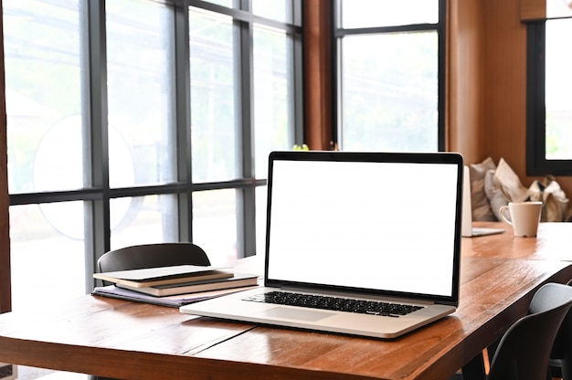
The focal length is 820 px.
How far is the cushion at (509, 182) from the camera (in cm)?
638.9
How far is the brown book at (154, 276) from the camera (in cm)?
196.5
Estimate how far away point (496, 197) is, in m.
6.229
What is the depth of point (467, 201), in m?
3.242
